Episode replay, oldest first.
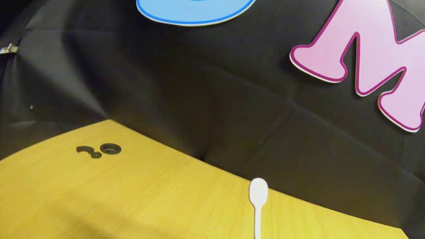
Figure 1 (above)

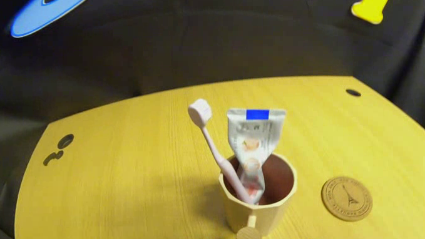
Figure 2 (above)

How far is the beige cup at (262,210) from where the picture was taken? Somewhere near 16.2 cm.
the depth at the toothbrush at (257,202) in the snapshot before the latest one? About 14.2 cm.
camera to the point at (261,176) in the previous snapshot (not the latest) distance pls Its depth is about 46.0 cm.
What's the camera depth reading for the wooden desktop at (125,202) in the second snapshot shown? It's 27.0 cm away.
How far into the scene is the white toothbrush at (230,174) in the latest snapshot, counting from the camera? Looks like 17.3 cm.
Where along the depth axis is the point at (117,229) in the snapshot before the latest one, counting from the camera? It's roughly 22.9 cm from the lens.
